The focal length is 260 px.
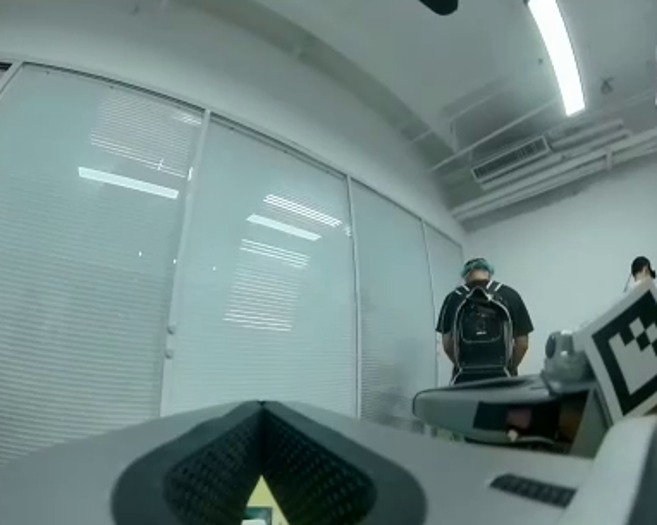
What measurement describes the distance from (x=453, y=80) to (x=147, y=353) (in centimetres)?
324.4

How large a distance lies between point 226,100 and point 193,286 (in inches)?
43.83

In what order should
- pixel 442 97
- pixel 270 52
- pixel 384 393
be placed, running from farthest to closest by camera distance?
pixel 442 97 > pixel 270 52 > pixel 384 393

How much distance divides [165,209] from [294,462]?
1.103 metres

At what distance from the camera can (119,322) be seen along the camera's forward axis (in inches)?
27.19

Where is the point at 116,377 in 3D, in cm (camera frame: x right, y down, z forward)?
(-70.0, 39.8, 63.3)

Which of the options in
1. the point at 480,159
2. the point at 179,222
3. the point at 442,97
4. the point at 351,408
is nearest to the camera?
the point at 179,222

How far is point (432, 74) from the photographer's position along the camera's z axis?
7.370 feet

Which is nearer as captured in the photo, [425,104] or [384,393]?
[384,393]

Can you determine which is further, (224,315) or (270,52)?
(270,52)

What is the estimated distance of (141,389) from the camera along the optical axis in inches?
26.93

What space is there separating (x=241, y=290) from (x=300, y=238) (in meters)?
0.460

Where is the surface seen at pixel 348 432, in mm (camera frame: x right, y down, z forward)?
(9, 58, 80)

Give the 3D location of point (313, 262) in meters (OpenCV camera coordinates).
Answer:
(-0.077, 0.000, 1.408)

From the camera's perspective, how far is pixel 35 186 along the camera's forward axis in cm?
54.4

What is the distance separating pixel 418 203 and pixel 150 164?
2.413 m

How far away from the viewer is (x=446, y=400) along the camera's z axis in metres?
0.197

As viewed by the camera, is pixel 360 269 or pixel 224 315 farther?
pixel 360 269

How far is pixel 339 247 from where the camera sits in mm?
1587

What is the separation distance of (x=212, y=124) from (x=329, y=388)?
151.3cm

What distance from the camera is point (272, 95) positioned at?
158.4 cm

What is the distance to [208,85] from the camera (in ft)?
4.063

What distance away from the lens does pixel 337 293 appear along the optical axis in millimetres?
1475
